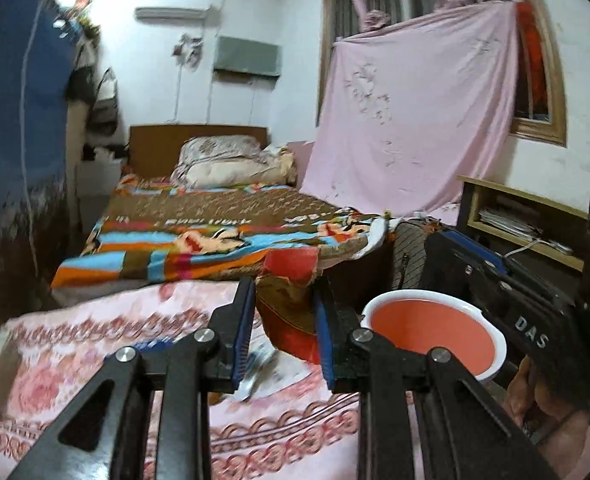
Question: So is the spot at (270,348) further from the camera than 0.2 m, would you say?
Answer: Yes

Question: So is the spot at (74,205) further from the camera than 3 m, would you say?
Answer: No

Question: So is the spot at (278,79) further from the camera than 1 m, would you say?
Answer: Yes

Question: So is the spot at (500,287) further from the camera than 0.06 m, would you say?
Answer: Yes

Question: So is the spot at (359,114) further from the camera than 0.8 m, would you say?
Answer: Yes

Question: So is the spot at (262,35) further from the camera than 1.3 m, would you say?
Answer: Yes

